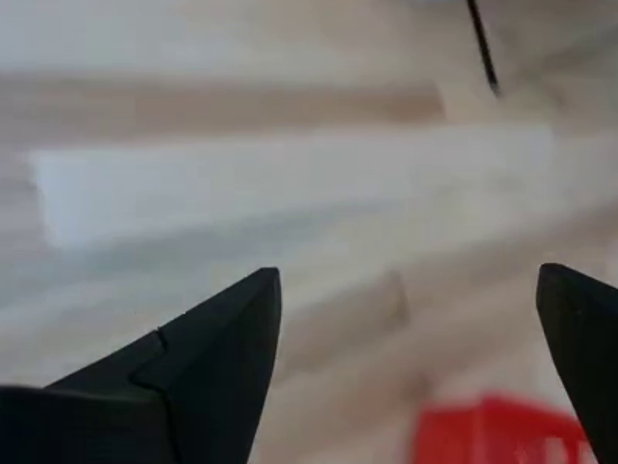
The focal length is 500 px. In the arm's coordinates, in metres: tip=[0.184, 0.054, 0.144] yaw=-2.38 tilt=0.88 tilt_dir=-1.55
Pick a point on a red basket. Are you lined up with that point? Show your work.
Red basket: pixel (473, 435)
Going straight down, the gripper lands at: (167, 312)
Gap right in the image ≈ 0.143 m
Gap up in the image ≈ -0.062 m
Image right, in the arm's axes = (cos(yaw), sin(yaw)) = (cos(-2.38), sin(-2.38)) = (-0.724, -0.690)
Image up, in the arm's axes = (-sin(yaw), cos(yaw)) = (0.690, -0.724)
Move = gap right * image right + gap up * image up = 0.143 * (-0.724, -0.690) + (-0.062) * (0.690, -0.724) = (-0.146, -0.054) m
Goal = tip + move = (0.184, 0.054) + (-0.146, -0.054) = (0.038, 0.000) m
Length of the move = sqrt((-0.146)^2 + (-0.054)^2) = 0.156 m
Lined up (within 0.02 m)? 0.156 >= 0.02, so no
